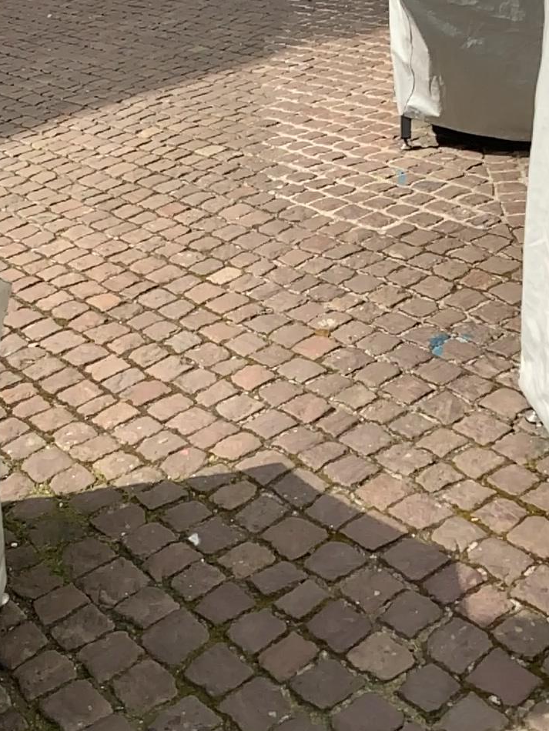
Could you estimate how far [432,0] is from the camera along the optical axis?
13.0 ft

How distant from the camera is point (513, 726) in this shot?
1.92 meters

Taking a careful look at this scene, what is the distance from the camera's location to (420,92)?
423 cm

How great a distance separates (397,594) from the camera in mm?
2249

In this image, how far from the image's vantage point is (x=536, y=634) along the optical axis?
2.11 metres

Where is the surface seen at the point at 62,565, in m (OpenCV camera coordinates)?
(-0.41, 0.39, 2.45)

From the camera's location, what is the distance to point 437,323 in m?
3.13

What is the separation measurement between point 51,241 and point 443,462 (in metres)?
1.90

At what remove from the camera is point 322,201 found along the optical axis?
4.01 m

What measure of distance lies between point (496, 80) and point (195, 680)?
259 centimetres

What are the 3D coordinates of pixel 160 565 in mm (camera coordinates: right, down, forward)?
(-218, 385, 2418)

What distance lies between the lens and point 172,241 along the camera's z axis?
12.7 feet

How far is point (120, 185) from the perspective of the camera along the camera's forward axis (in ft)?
14.5

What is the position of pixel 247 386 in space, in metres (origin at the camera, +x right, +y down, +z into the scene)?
(-0.06, 0.05, 2.98)
